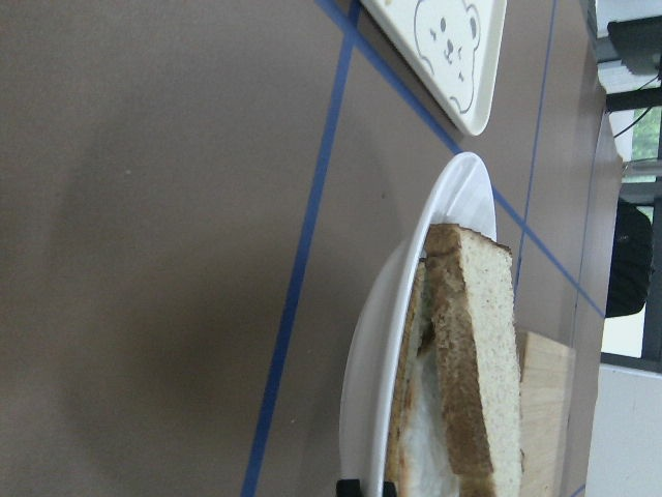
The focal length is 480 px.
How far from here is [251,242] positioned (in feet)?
0.822

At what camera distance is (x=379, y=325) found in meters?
0.170

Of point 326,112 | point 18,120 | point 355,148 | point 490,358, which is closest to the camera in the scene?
point 18,120

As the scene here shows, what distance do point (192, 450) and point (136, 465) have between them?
0.028 meters

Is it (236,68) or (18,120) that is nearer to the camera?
(18,120)

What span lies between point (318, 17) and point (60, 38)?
0.161 m

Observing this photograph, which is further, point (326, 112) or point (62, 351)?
point (326, 112)

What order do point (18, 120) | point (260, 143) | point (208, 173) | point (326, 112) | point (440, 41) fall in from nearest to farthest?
point (18, 120), point (208, 173), point (260, 143), point (326, 112), point (440, 41)

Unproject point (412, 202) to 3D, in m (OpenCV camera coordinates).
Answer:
(0.068, -0.041, 0.405)

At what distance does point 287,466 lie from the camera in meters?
0.273

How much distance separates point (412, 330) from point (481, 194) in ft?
0.356

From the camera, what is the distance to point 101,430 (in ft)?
0.606

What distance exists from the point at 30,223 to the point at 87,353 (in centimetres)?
5.2

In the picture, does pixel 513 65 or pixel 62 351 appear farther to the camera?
pixel 513 65

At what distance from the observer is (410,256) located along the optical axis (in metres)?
0.178

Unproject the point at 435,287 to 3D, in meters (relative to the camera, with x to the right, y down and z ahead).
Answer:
(0.042, 0.015, 0.196)

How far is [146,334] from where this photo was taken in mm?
200

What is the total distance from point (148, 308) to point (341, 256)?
0.486 ft

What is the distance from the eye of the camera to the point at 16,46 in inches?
6.23

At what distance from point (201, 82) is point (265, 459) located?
0.194 meters

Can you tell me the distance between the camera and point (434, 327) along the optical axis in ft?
0.642

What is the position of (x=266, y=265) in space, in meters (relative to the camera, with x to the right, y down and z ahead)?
(-0.035, 0.008, 0.260)

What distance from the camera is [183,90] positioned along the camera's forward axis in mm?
214
